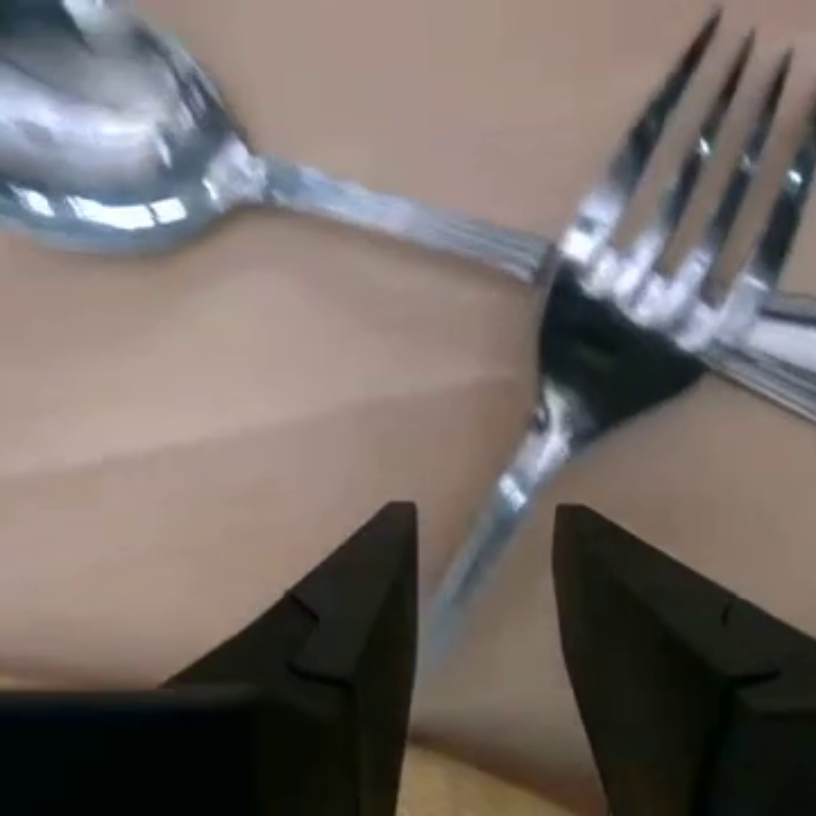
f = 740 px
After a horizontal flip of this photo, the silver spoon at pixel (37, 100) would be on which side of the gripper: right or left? Right.
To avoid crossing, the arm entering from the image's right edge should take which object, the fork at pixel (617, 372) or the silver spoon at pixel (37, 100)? The fork.
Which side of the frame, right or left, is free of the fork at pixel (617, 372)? Left.
